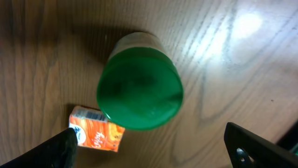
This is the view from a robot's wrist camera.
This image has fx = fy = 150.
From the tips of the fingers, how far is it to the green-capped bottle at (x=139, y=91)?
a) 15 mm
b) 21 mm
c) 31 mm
c
